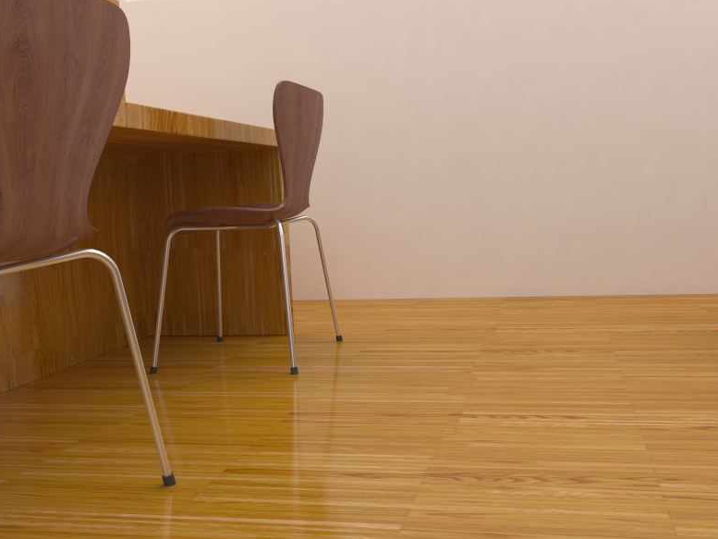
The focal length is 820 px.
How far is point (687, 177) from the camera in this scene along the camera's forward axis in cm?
285

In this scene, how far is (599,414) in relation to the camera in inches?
58.0

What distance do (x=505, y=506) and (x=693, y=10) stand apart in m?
2.30

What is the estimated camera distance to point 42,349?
6.67ft

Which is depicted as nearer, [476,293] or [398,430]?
[398,430]

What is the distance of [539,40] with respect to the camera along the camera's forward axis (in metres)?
2.92

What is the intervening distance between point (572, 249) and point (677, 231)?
372mm

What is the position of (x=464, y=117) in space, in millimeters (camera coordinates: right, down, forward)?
(391, -562, 3011)

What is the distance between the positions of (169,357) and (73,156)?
1.23 m

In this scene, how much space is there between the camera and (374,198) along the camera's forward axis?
10.2 ft

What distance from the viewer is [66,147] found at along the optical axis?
3.36 ft

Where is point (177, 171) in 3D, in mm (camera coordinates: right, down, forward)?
(-543, -295, 2475)

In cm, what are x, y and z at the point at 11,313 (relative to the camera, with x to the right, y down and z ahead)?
(-80, 10, 193)

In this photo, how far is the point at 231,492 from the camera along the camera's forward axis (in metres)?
1.19

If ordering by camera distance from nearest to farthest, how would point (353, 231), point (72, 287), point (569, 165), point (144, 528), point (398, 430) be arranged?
point (144, 528) → point (398, 430) → point (72, 287) → point (569, 165) → point (353, 231)

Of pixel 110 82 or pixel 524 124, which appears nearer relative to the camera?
pixel 110 82

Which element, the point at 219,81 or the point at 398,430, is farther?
the point at 219,81

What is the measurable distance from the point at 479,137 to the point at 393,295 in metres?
0.68

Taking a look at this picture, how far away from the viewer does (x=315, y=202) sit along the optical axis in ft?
10.4

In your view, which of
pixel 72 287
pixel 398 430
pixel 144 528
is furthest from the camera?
pixel 72 287

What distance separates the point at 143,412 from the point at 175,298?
2.95 ft

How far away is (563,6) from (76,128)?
228 cm

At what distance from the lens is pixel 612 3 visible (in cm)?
285
